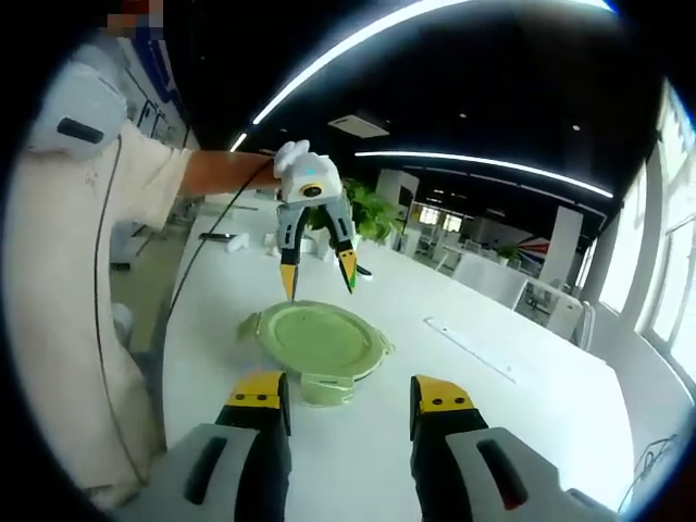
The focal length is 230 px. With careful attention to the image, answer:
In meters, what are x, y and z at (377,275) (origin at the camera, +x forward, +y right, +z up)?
(0.869, 0.073, -0.025)

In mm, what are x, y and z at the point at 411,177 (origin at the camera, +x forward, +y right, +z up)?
(5639, 1396, 2405)

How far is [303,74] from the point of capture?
7.395 feet

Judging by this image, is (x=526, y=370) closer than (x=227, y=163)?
No

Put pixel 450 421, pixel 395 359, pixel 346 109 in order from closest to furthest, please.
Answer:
pixel 450 421 → pixel 395 359 → pixel 346 109

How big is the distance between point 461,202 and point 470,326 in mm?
5642

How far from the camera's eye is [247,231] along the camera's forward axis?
3.284ft

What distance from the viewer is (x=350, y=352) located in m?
0.268

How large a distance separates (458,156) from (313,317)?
4.549m

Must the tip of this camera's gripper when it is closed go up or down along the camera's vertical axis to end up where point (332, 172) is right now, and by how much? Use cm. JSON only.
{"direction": "up", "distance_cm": 17.3}

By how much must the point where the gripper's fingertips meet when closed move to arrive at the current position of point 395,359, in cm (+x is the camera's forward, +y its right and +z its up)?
(26.5, 5.5, -10.8)

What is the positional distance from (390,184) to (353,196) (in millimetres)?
5477

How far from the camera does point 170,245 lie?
2.268m

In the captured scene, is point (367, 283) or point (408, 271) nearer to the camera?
point (367, 283)

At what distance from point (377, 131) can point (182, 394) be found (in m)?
4.645

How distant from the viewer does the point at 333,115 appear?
379.3 cm

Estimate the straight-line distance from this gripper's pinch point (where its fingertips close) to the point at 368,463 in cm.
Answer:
16.2

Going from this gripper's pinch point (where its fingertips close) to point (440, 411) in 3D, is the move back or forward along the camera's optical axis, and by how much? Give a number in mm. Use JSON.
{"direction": "back", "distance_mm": 55}

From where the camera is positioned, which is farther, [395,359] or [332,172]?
[395,359]

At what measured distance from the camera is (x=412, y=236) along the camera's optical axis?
4720 millimetres

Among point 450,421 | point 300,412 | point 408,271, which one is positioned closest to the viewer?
point 450,421

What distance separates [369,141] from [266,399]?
5.495 meters

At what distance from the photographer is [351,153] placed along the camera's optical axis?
5.449 meters

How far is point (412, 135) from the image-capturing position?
12.477 feet

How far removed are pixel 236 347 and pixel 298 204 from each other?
0.761ft

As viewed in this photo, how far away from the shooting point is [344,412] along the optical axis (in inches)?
9.89

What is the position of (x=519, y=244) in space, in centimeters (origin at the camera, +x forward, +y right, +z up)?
(463.4, 392.5, 61.1)
